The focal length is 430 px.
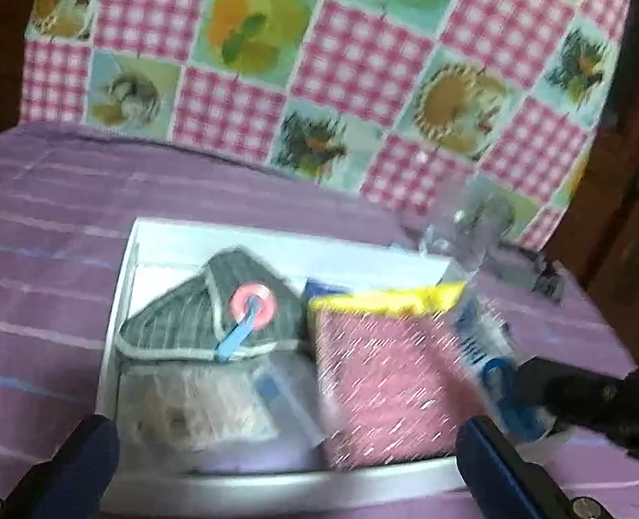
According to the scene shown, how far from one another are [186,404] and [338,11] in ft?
1.316

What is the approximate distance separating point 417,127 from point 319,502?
16.59 inches

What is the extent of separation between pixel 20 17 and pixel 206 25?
0.912ft

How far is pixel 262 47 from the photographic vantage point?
16.67 inches

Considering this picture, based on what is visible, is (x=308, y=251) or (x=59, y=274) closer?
(x=59, y=274)

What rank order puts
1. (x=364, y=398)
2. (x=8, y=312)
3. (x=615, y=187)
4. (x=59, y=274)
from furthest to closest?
(x=615, y=187) → (x=59, y=274) → (x=8, y=312) → (x=364, y=398)

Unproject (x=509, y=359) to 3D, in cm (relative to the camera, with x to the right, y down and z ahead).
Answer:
(10.2, 5.1, 20.5)

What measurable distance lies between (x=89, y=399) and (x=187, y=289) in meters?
0.083

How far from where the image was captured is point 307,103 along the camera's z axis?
0.464 metres

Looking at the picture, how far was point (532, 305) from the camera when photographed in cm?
43.5

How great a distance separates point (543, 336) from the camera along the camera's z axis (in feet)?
1.264

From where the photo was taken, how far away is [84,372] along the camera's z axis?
0.205 metres

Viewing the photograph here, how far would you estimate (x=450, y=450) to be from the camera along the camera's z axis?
0.184m

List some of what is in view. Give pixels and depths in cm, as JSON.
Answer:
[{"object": "white box", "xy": [277, 491], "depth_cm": 15.3}, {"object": "grey striped pouch", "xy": [208, 312], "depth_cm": 22.0}]

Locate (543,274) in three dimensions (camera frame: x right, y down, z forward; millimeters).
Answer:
(301, 14, 514)

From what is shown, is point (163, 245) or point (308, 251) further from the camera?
point (308, 251)

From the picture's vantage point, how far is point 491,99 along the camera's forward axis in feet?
1.439

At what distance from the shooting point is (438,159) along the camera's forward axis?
50.3 cm
